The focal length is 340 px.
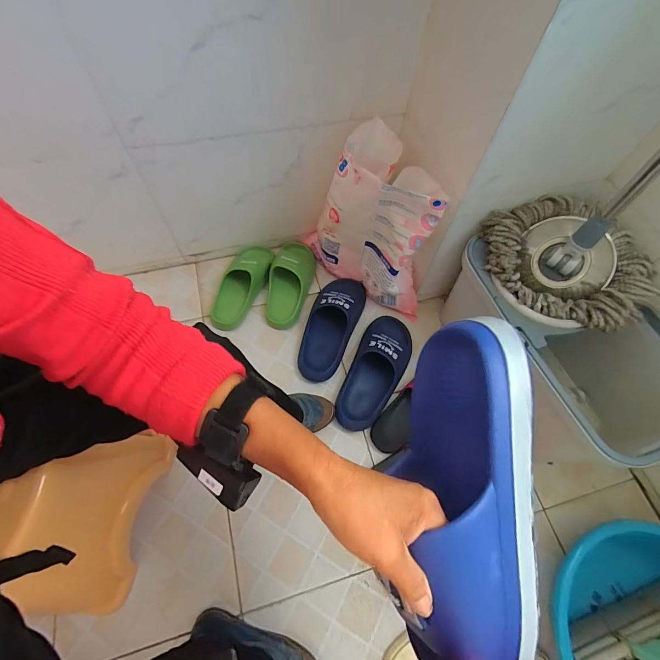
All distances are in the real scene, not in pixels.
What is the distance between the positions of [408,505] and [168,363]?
203 millimetres

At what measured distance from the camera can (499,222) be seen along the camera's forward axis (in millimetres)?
625

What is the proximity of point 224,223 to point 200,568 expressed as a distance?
0.748m

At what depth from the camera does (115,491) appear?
608 millimetres

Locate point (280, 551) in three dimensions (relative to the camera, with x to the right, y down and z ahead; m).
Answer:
(-0.094, 0.421, 0.651)

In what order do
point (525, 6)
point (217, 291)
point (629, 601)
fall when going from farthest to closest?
point (217, 291) > point (629, 601) > point (525, 6)

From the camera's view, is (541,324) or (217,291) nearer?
(541,324)

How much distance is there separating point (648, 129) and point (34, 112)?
100.7cm

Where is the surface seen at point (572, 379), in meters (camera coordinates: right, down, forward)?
(0.547, 0.111, 0.774)

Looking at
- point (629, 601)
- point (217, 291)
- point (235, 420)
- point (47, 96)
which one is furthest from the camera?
point (217, 291)

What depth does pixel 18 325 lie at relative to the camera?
0.205m

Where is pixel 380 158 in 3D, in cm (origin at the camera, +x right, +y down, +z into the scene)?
(10.3, -35.0, 69.8)

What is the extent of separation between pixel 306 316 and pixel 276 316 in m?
0.077

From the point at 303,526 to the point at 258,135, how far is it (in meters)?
0.788

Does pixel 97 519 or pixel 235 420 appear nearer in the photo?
pixel 235 420

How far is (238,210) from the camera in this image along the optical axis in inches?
33.42

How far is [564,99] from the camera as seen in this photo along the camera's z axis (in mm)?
497

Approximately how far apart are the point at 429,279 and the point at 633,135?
1.374ft

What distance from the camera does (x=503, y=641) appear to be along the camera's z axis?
0.230 metres

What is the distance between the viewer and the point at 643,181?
460mm

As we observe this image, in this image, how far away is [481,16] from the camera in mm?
367

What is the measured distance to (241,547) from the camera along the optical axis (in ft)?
2.131
